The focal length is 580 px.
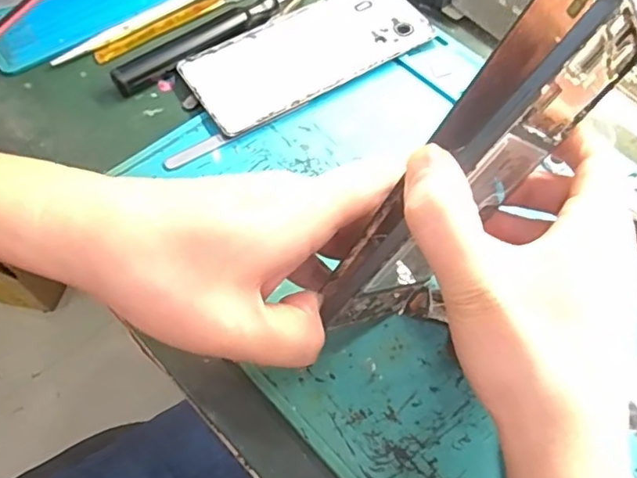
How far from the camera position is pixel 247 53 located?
39.9cm

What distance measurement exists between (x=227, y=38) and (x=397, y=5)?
0.397 ft

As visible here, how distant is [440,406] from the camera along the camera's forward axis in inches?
10.84

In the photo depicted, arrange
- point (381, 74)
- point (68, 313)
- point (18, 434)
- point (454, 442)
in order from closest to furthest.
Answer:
point (454, 442) < point (381, 74) < point (18, 434) < point (68, 313)

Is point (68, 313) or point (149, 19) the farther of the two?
point (68, 313)

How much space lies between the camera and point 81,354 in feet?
3.66

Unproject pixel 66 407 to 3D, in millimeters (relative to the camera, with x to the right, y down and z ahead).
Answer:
(-456, 307, 1067)

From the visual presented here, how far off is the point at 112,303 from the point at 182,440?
0.991ft

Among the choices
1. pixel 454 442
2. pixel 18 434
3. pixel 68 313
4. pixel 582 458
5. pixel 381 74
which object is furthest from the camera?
pixel 68 313

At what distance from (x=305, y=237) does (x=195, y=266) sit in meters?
0.04

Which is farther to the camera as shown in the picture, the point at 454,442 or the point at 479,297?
the point at 454,442

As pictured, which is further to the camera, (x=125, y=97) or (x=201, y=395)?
(x=125, y=97)

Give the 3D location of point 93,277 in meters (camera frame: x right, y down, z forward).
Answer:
(-0.081, 0.014, 0.215)

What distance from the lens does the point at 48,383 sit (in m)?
1.10

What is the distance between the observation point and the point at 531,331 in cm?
18.8

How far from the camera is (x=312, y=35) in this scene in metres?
0.40

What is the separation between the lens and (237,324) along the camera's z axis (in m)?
0.21

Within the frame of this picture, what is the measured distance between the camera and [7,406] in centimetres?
108.1

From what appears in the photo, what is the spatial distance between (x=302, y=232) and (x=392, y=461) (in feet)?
0.41

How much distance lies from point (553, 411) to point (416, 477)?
0.333 ft

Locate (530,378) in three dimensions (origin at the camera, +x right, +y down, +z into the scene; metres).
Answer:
(0.069, 0.045, 0.182)

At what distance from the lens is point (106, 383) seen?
3.536ft

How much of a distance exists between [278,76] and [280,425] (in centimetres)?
22.2
